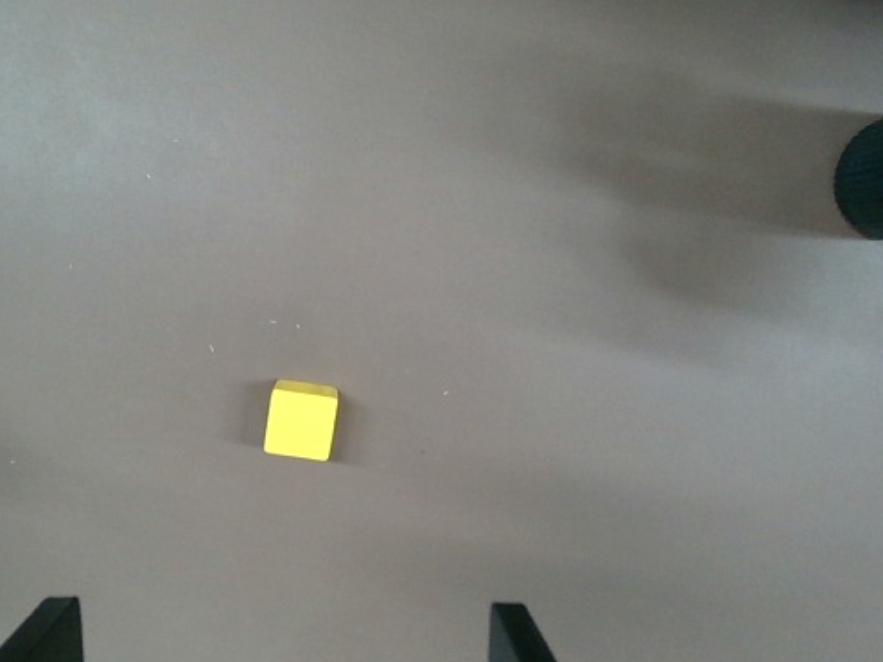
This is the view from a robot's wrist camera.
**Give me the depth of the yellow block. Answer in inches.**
20.4

